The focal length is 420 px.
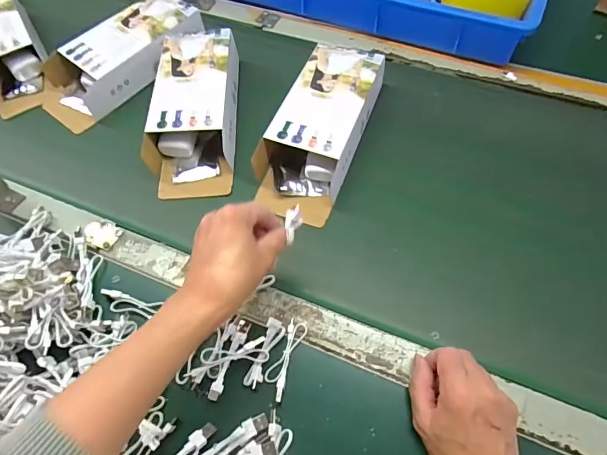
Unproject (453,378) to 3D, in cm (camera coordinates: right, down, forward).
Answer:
(12.6, 12.7, 34.9)

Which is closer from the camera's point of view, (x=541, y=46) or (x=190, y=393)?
(x=190, y=393)

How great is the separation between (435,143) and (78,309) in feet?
1.580

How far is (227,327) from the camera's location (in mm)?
420

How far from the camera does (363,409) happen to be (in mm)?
385

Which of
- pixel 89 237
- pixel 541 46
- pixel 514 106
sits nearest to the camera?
pixel 89 237

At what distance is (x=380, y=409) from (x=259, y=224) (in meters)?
0.205

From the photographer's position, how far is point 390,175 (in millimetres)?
570

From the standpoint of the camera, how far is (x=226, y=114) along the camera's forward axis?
1.787 feet

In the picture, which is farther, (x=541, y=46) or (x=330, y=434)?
(x=541, y=46)

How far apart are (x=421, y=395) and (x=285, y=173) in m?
0.298

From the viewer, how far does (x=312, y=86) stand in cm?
53.9

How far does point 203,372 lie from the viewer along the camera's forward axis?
15.58 inches

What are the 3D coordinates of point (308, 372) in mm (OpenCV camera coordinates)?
(5, 139, 401)

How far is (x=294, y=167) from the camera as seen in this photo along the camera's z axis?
0.540 m

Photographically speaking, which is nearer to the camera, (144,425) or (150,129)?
(144,425)

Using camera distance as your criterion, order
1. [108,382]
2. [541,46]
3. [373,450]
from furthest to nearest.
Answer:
1. [541,46]
2. [373,450]
3. [108,382]

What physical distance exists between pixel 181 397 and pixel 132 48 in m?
0.482

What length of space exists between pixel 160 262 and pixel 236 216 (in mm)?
180

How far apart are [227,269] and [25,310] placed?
22.1 cm

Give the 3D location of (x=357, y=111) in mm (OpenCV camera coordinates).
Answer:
(67, -144, 520)

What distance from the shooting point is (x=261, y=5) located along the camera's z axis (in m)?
0.696

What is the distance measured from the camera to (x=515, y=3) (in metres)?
0.639
